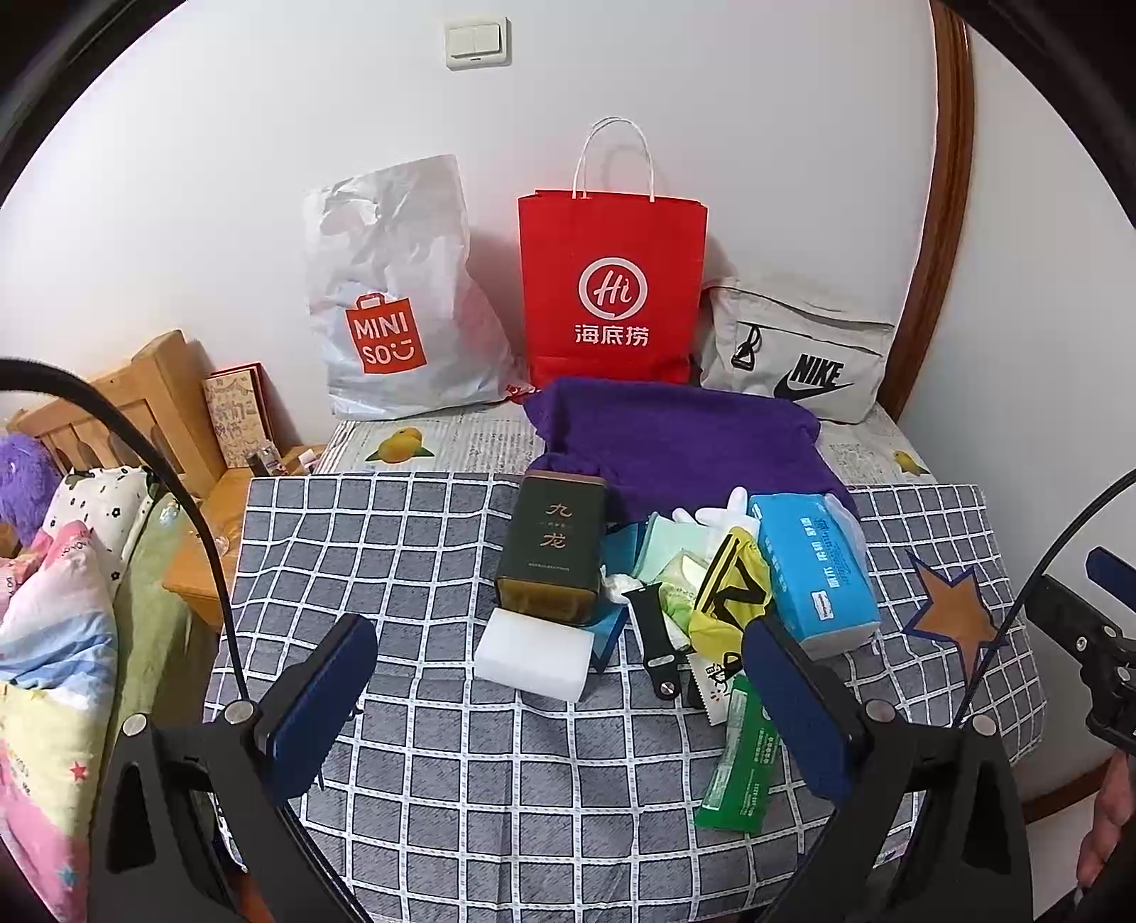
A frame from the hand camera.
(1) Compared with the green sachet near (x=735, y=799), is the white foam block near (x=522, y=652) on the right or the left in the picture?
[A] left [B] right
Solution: [A]
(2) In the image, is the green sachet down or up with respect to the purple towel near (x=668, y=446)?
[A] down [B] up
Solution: [A]
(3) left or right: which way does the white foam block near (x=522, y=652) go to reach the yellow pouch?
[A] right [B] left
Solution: [A]
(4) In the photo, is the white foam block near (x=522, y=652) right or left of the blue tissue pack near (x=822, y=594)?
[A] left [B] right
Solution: [A]
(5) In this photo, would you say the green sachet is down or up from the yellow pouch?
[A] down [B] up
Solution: [A]
